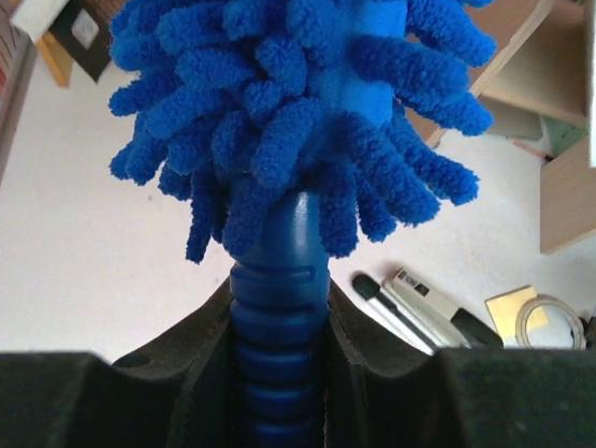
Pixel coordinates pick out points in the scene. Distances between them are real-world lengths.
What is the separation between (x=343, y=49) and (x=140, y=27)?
0.152 ft

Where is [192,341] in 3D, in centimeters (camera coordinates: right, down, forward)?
(-2.1, 2.4, 8.5)

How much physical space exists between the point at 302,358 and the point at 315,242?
0.03 m

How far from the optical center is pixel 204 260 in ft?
1.71

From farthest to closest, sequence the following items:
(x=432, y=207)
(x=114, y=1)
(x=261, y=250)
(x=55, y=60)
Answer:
1. (x=55, y=60)
2. (x=114, y=1)
3. (x=261, y=250)
4. (x=432, y=207)

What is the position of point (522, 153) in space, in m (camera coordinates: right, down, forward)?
(0.359, -0.113, 0.685)

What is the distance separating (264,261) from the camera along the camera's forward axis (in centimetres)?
10.0

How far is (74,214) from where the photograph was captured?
51.6cm

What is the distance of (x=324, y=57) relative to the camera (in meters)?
0.08

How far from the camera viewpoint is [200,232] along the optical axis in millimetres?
102

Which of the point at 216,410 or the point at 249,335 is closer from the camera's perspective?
the point at 216,410

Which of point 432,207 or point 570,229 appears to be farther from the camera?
point 570,229

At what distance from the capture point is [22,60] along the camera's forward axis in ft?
2.04

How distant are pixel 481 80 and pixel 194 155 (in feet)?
1.13

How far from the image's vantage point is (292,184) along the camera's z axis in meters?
0.09

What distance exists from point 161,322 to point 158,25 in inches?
17.69

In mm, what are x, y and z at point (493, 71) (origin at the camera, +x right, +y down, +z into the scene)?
(164, -128, 359)

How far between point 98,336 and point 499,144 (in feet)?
2.11

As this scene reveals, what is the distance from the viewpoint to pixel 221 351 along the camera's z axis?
0.09m

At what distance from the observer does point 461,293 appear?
1.866 ft

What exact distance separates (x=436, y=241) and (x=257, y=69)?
550mm

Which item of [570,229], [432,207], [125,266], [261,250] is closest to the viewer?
[432,207]

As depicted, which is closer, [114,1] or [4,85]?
[114,1]
